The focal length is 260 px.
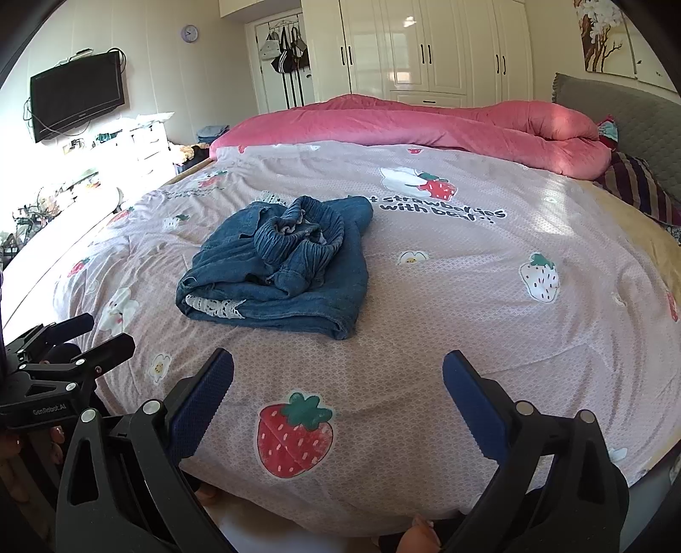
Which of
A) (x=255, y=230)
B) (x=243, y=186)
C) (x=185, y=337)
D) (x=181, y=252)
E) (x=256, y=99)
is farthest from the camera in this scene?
(x=256, y=99)

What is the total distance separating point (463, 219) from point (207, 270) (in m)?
0.338

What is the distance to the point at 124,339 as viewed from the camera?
5.19 inches

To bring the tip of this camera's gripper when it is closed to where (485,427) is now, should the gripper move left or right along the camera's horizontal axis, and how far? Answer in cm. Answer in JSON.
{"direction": "right", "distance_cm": 4.7}

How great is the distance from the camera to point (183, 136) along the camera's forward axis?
1.873 meters

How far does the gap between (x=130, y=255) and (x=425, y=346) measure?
0.506m

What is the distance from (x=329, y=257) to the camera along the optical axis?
0.775ft

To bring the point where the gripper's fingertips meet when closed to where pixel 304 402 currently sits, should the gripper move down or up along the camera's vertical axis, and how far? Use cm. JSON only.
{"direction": "down", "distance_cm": 5.0}

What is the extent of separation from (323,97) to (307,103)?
697 millimetres

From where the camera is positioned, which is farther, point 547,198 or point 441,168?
point 441,168

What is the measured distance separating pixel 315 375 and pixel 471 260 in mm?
203

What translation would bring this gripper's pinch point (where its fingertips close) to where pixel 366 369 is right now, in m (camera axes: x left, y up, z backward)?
(-0.020, -0.029, -0.052)

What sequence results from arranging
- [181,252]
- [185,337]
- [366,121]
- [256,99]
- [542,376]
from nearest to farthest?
[542,376] → [185,337] → [181,252] → [366,121] → [256,99]

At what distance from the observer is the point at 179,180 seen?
0.777m

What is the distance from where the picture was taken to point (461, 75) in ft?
5.893

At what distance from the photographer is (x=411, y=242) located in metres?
0.308

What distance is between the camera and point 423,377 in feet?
0.556

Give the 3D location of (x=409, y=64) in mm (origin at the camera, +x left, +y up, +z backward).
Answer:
(-719, 2152, -1872)

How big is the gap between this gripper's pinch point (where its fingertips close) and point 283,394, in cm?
7.8

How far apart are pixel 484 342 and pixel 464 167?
478mm

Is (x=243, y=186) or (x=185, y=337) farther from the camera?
(x=243, y=186)

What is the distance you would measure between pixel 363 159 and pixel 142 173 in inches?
59.82

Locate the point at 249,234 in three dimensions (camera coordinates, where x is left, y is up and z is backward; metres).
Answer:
(0.096, 0.049, -0.270)

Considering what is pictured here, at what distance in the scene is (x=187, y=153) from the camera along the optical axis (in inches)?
61.04

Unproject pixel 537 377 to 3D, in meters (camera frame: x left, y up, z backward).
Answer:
(-0.153, -0.075, -0.146)

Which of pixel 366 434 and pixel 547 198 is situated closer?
pixel 366 434

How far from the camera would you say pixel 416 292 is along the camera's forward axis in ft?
0.774
